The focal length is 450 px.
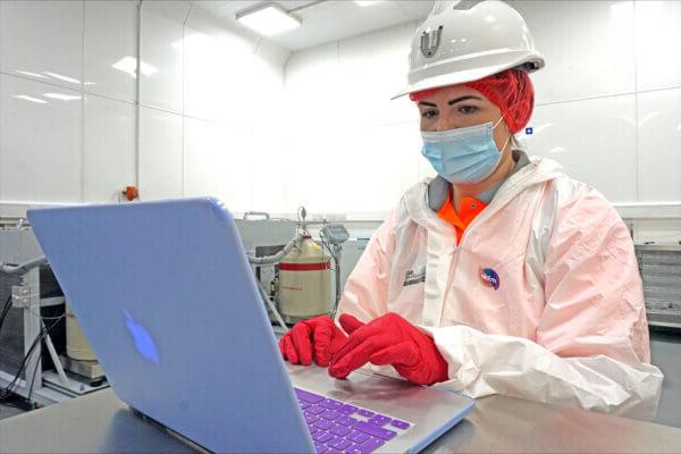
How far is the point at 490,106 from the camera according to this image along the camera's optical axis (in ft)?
3.62

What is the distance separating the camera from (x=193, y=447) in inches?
18.8

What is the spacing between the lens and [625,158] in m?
3.46

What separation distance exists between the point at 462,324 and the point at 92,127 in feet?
11.8

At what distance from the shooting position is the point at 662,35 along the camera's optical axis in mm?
3320

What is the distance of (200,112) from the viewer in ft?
14.5

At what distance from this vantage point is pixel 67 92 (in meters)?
3.43

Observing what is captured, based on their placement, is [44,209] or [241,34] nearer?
[44,209]

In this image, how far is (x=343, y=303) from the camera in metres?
1.21

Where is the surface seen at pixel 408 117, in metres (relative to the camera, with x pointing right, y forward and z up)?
(0.68, 4.48, 1.10)

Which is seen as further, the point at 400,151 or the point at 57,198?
the point at 400,151

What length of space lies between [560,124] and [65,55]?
397 cm

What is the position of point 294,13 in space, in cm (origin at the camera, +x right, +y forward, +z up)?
(-45, 440, 211)

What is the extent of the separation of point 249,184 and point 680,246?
3865 millimetres

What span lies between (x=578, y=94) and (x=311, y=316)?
2.78 m

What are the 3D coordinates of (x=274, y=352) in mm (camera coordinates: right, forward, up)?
(-47, 318, -89)

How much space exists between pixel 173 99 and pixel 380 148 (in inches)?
81.7

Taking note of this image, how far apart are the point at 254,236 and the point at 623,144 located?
2915 mm

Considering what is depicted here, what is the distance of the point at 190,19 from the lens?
4.29m

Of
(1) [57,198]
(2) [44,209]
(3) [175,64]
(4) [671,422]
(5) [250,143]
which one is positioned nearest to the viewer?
(2) [44,209]

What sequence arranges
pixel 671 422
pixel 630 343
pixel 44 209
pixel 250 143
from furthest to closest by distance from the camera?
1. pixel 250 143
2. pixel 671 422
3. pixel 630 343
4. pixel 44 209

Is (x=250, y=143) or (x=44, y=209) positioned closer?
(x=44, y=209)

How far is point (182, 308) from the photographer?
0.36 meters
